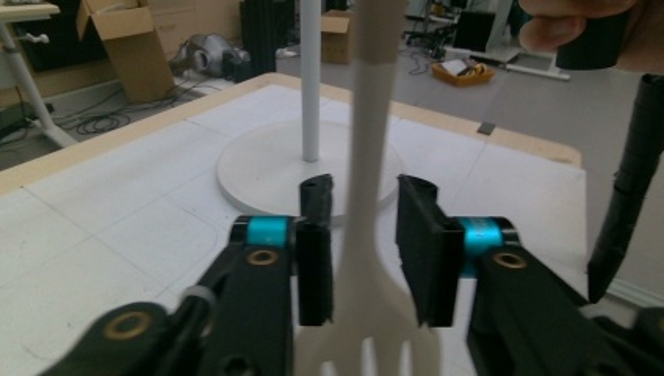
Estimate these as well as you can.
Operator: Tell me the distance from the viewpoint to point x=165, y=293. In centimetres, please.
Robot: Approximately 25.0 centimetres.
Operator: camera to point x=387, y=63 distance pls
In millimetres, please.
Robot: Approximately 95 millimetres.
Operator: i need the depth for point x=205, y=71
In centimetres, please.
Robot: Approximately 249.4 centimetres.
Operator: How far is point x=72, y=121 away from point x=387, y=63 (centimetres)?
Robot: Approximately 238.3 centimetres.
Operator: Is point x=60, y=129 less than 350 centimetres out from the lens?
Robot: Yes.
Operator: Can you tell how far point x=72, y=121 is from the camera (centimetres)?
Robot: Approximately 192.0 centimetres.
